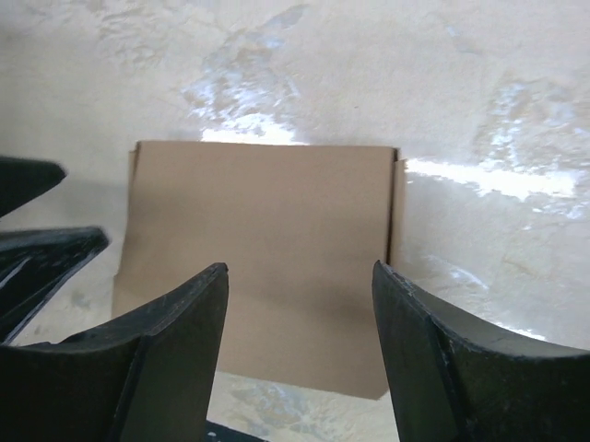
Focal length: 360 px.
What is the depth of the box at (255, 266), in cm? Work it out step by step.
Physical size ≈ 13.8 cm
Endpoints: (247, 376), (265, 145)
Apparent size = √((265 − 247)² + (376 − 145)²) = 232 px
Distance from the camera = focal length × physical size / apparent size = 360 × 13.8 / 232 = 21.4 cm
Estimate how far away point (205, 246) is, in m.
0.227
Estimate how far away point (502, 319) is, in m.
0.241
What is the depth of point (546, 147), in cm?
23.0
